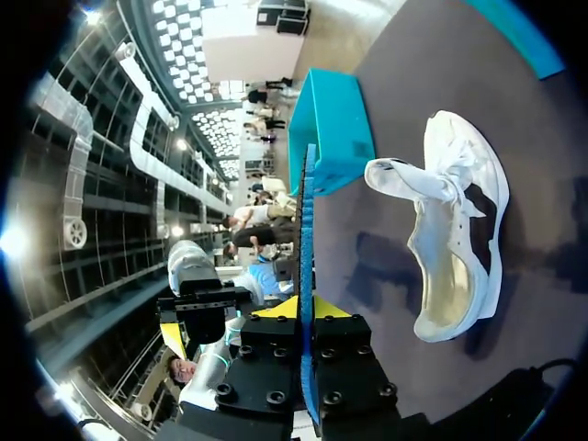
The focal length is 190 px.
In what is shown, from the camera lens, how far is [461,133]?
0.495 ft

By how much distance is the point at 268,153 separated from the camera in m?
6.468

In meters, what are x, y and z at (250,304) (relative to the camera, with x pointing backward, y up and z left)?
(-0.254, -0.113, 0.082)

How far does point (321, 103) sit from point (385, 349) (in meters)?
0.625

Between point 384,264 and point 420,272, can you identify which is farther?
point 384,264

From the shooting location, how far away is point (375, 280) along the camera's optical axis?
0.453 metres

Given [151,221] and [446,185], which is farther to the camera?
[151,221]

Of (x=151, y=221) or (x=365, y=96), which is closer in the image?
(x=365, y=96)

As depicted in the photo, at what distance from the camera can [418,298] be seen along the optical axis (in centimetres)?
30.5

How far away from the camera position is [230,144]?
21.566 feet

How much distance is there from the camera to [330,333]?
2.86 inches

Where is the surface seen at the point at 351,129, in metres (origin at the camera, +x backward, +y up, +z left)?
(-0.405, 0.227, -0.104)

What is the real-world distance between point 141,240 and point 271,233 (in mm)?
4547

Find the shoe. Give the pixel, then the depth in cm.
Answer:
[455,249], 13.6 cm

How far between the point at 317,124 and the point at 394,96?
0.186 metres

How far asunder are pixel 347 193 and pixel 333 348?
0.547 m

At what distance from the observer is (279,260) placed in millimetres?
2692

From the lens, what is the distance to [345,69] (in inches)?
73.80

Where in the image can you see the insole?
(307,240)
